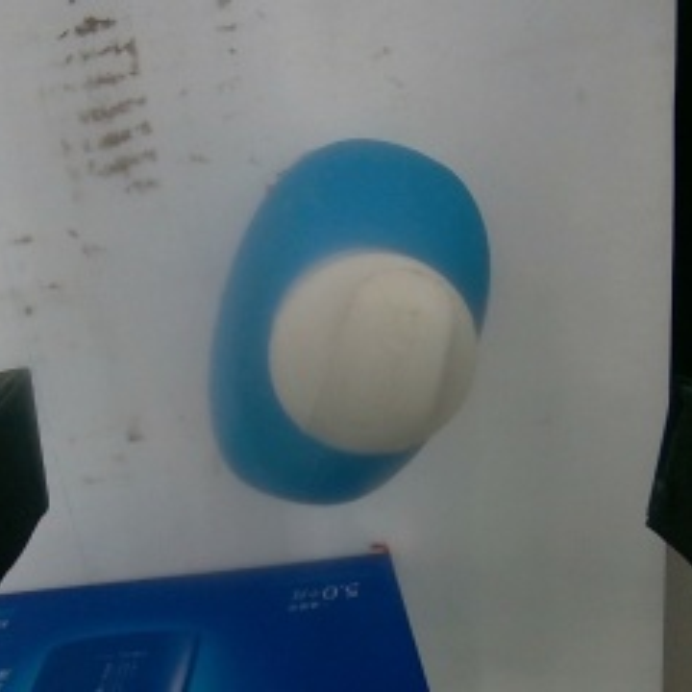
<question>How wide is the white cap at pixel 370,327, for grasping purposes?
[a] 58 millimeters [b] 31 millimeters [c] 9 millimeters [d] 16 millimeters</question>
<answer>[b] 31 millimeters</answer>
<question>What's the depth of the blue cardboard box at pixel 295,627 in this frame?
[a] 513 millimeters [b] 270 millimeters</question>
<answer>[b] 270 millimeters</answer>
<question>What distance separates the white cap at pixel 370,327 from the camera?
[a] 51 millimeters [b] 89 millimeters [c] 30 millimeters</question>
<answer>[b] 89 millimeters</answer>
